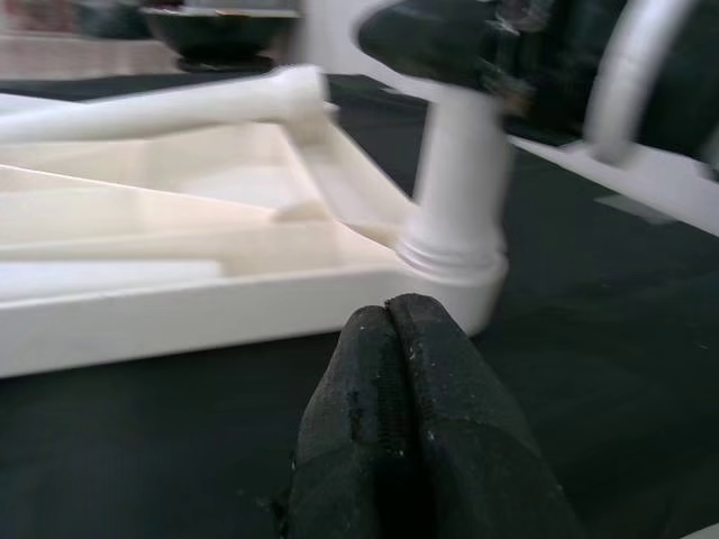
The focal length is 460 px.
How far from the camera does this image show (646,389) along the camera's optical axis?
0.21 metres

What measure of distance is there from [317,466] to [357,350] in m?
0.02

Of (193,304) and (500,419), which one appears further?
(193,304)

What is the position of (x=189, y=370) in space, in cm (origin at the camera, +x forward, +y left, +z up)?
(20.3, 7.8, -4.5)

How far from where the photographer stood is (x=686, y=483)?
0.561 feet

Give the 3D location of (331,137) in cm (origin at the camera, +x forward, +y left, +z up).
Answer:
(43.8, 3.1, 12.7)

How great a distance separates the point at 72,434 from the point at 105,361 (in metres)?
0.04

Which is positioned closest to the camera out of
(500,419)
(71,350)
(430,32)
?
(500,419)

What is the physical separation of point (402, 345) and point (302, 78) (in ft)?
1.35

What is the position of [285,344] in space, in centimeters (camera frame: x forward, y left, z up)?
(22.2, 3.8, -3.7)

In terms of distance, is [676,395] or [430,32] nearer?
[430,32]

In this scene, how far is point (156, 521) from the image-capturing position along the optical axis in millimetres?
147

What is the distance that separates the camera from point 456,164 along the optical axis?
7.56 inches

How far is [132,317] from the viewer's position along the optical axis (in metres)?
0.19

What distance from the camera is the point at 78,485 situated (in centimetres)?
15.6

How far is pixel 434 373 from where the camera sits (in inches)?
2.61

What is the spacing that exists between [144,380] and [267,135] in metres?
0.28

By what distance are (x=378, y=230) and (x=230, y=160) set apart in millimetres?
201

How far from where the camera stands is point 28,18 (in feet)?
3.94

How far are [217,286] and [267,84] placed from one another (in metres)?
0.30

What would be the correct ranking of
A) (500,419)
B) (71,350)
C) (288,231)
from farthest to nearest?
(288,231)
(71,350)
(500,419)

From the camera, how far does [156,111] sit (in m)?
0.40

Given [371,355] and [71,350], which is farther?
[71,350]
